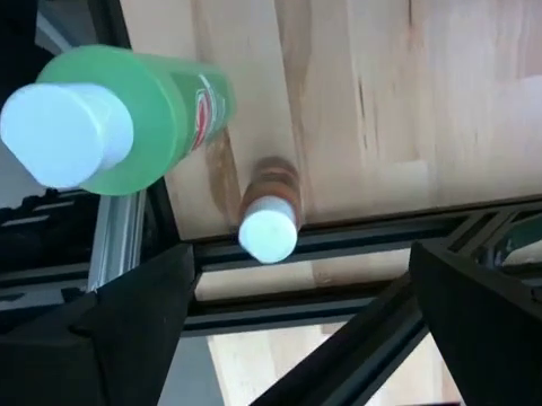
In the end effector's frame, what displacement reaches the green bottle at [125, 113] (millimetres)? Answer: 56 mm to the left, 42 mm up, 17 mm forward.
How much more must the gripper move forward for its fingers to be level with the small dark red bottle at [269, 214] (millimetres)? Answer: 58 mm.
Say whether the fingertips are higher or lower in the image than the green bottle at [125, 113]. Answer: Lower.
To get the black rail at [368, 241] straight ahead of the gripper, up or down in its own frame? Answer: Down.
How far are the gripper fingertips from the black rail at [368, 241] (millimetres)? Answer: 160 mm.
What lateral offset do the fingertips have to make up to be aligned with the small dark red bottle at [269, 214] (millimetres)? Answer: 14 mm to the left.
